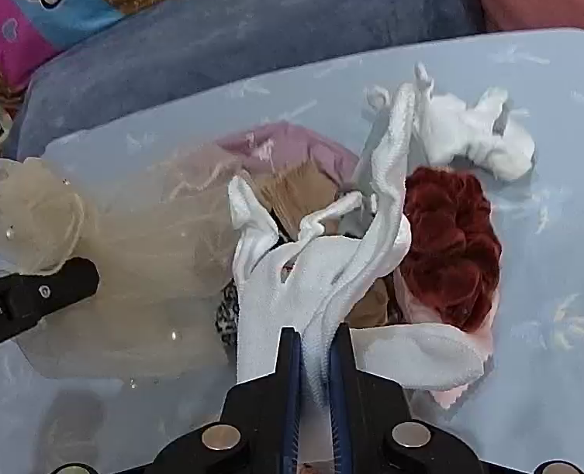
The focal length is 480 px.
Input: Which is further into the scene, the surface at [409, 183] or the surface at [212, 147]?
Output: the surface at [212, 147]
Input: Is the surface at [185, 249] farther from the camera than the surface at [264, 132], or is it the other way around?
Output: the surface at [264, 132]
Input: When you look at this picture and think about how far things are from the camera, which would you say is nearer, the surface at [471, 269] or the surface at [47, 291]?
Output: the surface at [47, 291]
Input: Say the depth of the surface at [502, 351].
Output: about 21.1 cm
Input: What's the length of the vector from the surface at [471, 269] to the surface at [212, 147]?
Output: about 20.2 cm
